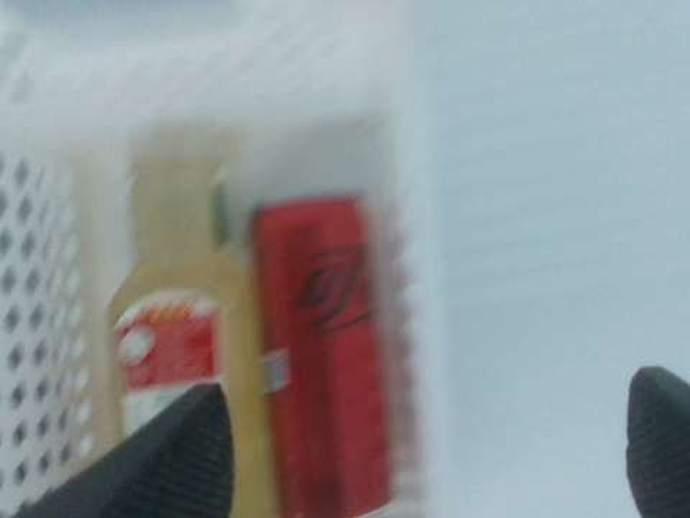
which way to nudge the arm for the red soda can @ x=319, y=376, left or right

I'm going with left.

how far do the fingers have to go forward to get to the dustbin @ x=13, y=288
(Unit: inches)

Approx. 5.8 in.

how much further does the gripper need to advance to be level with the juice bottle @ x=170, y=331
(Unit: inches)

Something like 5.0 in.

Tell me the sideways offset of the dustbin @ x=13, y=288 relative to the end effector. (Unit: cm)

Close to 16.8 cm to the left.

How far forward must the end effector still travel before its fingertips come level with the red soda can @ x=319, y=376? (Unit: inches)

That'd be 5.2 in.

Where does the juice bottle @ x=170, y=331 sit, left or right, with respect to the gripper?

Hmm, left.

